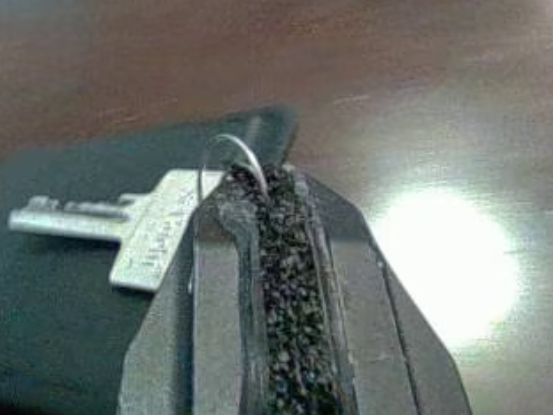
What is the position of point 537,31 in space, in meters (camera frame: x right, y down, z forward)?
(0.060, -0.041, 0.170)

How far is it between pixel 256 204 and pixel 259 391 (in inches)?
1.09

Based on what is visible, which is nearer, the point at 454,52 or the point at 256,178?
the point at 256,178

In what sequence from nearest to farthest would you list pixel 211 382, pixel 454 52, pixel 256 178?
pixel 211 382, pixel 256 178, pixel 454 52

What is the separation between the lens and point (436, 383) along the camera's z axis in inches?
2.87

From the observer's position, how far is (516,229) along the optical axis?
0.140m

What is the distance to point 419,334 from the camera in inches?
3.04

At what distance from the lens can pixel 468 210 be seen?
145 mm

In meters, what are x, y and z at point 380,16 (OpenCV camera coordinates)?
(0.027, -0.050, 0.186)

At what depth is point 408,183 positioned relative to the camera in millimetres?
152

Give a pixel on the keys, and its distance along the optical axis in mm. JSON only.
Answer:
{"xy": [109, 219], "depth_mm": 145}

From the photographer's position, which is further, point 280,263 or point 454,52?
point 454,52

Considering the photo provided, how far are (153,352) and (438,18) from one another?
13.3cm

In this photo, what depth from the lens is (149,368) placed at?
7.5 cm

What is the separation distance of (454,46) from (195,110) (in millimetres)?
64

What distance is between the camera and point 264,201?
93mm

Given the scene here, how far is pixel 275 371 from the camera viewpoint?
7.3 centimetres
